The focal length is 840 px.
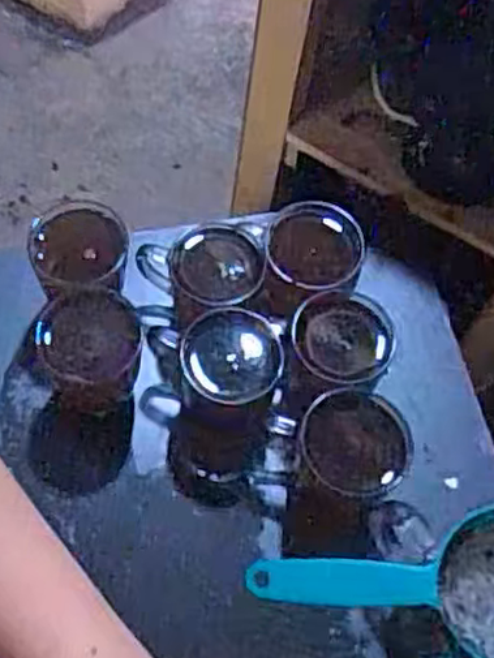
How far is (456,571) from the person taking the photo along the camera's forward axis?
1.646 feet

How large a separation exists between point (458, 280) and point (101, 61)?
1.110m

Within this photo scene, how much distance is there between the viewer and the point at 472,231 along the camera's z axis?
2.524 feet

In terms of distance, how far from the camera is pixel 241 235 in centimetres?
61.0

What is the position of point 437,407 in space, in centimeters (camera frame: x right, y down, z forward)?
(14.1, 5.6, 65.9)

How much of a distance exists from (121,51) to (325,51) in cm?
104.5

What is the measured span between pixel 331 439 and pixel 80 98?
1.248 meters

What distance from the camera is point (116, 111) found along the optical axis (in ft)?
5.389

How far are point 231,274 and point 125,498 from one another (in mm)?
178

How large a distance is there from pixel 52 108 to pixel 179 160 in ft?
0.943

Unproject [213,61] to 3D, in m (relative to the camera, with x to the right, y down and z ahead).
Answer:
(-0.071, -0.555, 1.684)

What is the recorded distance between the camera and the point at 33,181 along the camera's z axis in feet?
5.085

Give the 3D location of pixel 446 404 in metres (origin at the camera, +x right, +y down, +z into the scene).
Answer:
(0.148, 0.054, 0.661)

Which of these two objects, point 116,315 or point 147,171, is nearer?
point 116,315

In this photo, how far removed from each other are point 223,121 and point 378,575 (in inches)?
50.64

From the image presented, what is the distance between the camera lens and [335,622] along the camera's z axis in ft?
1.898

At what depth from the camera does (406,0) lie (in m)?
0.643

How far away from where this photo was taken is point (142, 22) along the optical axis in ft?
5.550

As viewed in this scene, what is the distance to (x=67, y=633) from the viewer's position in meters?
0.383

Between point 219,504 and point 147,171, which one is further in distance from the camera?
point 147,171
